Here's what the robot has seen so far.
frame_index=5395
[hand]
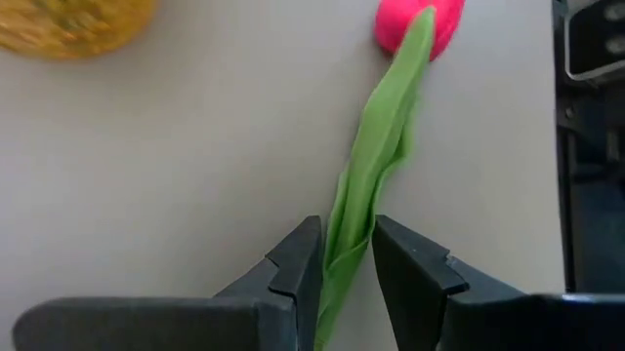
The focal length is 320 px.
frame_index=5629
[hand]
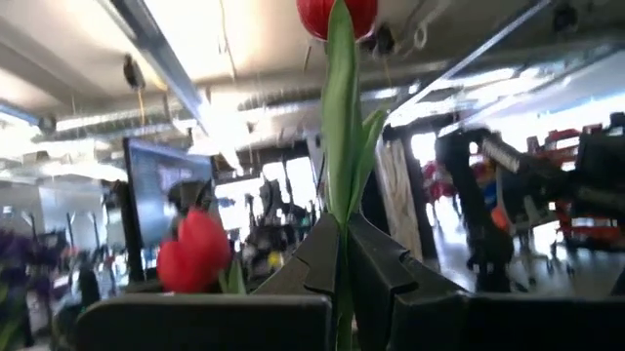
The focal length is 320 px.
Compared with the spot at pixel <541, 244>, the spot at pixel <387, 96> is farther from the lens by 129.9 centimetres.
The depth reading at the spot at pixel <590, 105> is 453.4 centimetres.
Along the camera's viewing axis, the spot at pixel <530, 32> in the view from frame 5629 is 428.7 centimetres out.
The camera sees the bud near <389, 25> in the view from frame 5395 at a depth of 11.7 centimetres.
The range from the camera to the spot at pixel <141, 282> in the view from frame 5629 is 120.9 centimetres.
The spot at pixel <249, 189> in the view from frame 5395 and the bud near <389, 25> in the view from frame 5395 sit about 7.9 centimetres from each other.
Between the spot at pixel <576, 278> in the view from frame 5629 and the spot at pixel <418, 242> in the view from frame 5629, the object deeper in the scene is the spot at pixel <418, 242> in the view from frame 5629.
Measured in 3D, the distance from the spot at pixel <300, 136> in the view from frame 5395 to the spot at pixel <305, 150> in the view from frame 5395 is 0.5 centimetres.
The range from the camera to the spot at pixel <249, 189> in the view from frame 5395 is 10.9 centimetres.
